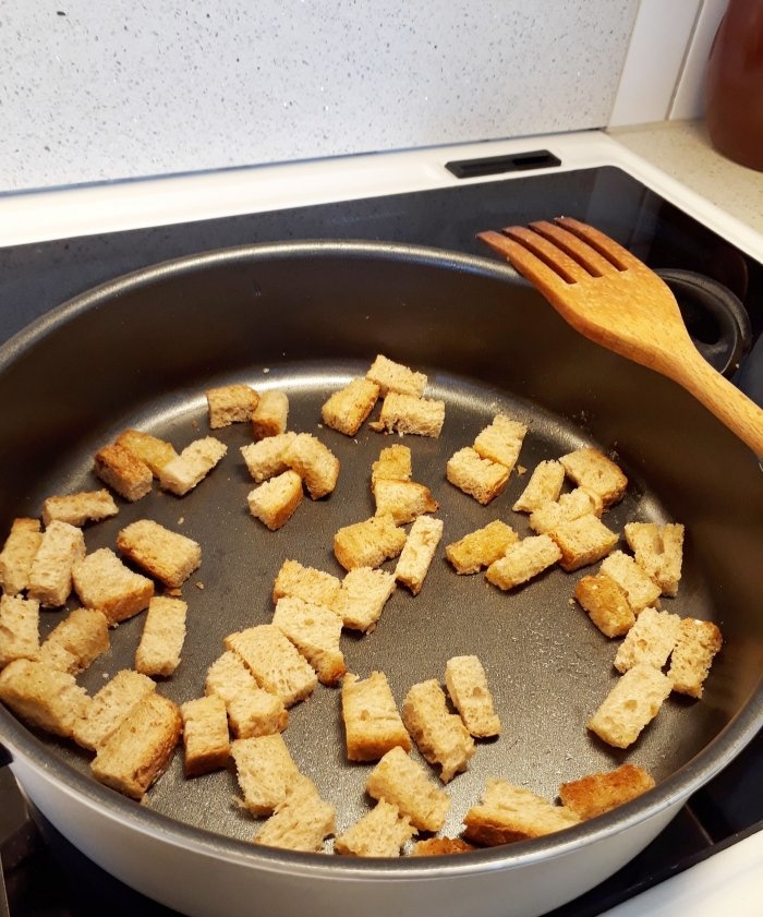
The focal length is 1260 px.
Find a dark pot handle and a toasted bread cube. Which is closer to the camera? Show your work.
Dark pot handle: at (711, 317), depth ≈ 50.8 cm
Toasted bread cube: at (513, 816), depth ≈ 38.1 cm
Compare the depths: 38.1 < 50.8
Answer: toasted bread cube
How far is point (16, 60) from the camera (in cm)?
48.3
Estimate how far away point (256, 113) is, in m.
0.538
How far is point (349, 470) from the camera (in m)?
0.504
